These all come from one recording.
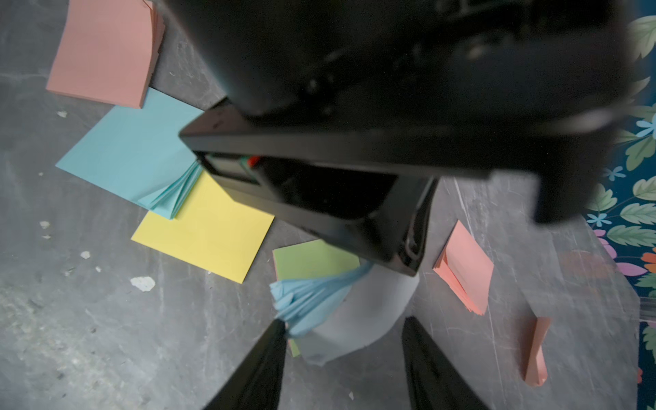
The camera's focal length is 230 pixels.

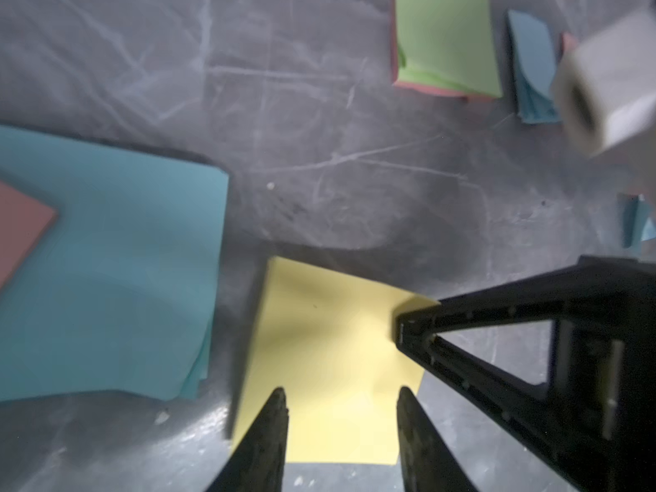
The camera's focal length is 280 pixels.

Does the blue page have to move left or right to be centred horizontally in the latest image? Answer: Right.
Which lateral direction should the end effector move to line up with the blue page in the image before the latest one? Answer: Left.
